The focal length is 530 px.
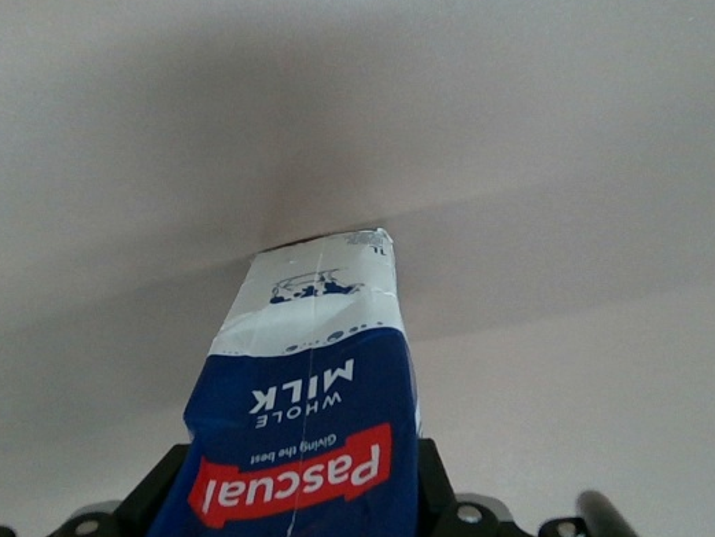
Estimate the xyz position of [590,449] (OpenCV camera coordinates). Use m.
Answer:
(0.157, 0.122, 0.363)

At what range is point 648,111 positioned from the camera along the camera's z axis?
0.261m

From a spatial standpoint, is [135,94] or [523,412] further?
[523,412]

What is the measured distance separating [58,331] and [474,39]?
0.895ft

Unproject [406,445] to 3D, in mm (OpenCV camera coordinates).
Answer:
(12, 43, 130)

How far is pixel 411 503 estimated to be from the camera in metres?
0.116

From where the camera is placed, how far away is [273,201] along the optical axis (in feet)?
0.891

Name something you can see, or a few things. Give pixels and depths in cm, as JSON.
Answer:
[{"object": "milk", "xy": [299, 463], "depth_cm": 13.0}]

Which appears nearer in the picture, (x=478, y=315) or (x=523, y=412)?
(x=478, y=315)

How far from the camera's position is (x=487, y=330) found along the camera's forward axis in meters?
0.314

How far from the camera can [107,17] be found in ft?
0.750

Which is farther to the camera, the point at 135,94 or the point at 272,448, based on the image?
the point at 135,94

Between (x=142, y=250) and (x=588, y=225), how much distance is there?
0.783 feet

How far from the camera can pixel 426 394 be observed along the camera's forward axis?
13.15 inches

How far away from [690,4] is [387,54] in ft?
0.447

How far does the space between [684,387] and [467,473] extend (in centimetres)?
14.9

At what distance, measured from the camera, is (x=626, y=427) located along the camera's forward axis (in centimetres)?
35.5

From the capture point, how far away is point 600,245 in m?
0.293
